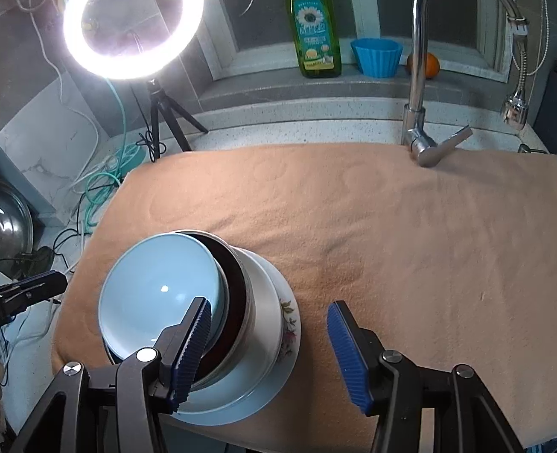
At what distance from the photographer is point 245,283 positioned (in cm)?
18.6

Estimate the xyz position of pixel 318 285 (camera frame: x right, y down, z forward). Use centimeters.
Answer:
(4.4, 6.4, 28.1)

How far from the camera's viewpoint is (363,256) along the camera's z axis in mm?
291

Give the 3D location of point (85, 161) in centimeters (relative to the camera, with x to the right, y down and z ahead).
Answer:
(-54.4, -19.3, 58.3)

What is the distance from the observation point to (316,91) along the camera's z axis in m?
0.492

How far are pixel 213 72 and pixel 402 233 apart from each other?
0.593 m

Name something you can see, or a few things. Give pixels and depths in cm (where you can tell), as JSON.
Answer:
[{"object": "faucet", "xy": [416, 88], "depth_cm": 30.6}, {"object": "orange", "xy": [431, 65]}, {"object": "tripod", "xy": [133, 23]}]

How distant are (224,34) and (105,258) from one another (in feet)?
1.853

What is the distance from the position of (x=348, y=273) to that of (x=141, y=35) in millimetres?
602

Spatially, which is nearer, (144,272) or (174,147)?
(144,272)

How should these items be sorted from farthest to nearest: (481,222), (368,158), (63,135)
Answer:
1. (63,135)
2. (368,158)
3. (481,222)

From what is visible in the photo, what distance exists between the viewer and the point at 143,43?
0.350 m

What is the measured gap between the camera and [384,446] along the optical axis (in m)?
0.041

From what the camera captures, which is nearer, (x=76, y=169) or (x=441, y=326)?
(x=441, y=326)

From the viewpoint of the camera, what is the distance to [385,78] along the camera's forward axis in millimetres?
450

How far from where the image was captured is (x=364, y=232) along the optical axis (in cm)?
30.8

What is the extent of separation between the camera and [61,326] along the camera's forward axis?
12.01 inches

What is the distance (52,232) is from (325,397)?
76.1 centimetres
